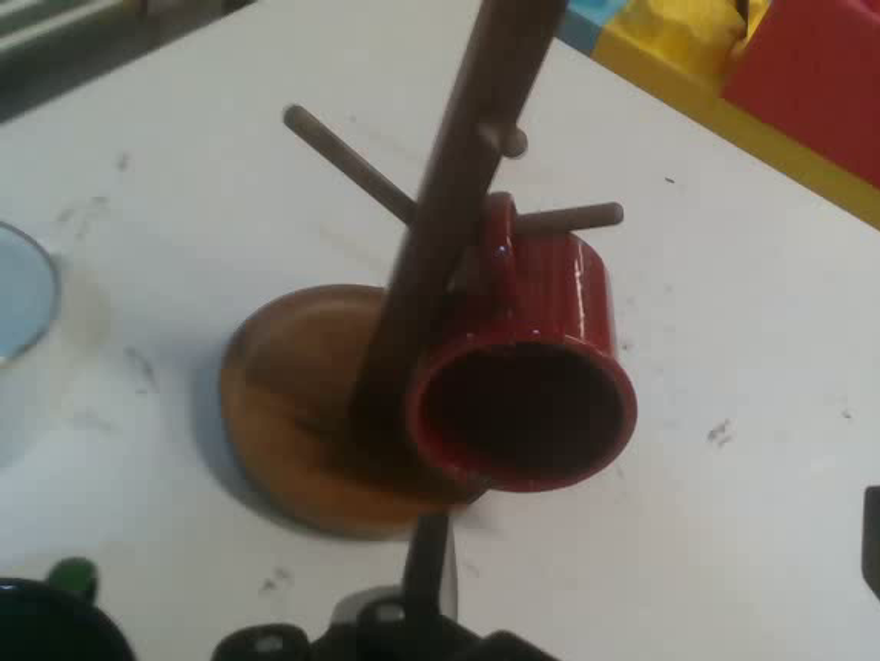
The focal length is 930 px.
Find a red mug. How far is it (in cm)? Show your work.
Location: (519, 398)
Edge pixels: (488, 488), (588, 246)
Apparent span = √((588 - 488)² + (488 - 246)²) = 262 px
Real span ≈ 12.0 cm
Depth = focal length · real span / apparent span = 930 · 12.0 / 262 = 42.6 cm
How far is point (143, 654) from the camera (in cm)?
37.2
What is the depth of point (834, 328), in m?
0.658
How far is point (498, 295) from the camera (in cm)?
37.9
